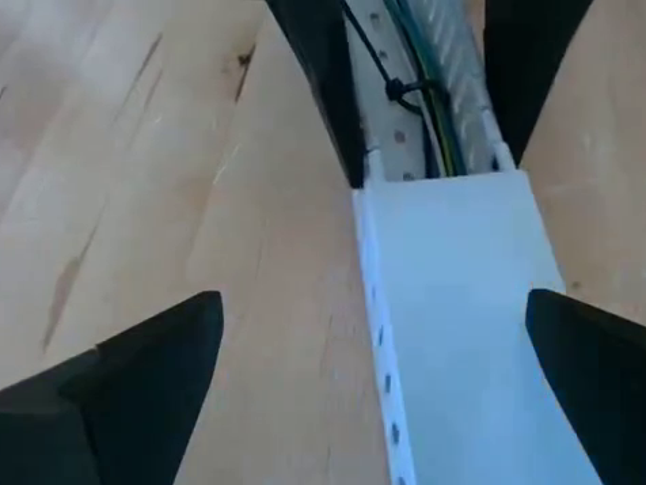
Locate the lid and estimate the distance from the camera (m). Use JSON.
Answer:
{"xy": [460, 311], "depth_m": 0.116}

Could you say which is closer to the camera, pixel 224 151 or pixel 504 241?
pixel 504 241

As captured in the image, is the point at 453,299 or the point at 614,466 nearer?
the point at 614,466

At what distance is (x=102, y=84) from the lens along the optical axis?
8.82 inches

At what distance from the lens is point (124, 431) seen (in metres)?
0.069

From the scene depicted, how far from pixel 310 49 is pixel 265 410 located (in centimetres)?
11.9

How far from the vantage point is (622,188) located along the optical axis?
185mm

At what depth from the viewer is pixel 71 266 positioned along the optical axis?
0.183 metres

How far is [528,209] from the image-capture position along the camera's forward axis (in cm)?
12.9

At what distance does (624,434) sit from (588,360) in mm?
14

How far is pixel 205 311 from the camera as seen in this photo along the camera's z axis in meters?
0.097

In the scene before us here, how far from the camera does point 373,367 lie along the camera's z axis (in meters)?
0.160

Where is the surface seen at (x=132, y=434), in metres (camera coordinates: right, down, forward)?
(-0.030, 0.031, 0.071)

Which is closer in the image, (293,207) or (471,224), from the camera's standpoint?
(471,224)

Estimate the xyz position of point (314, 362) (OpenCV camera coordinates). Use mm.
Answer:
(-3, 44, 162)

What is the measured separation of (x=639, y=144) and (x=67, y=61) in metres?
0.282

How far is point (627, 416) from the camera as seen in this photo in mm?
74

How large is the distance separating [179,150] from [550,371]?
17.4 centimetres
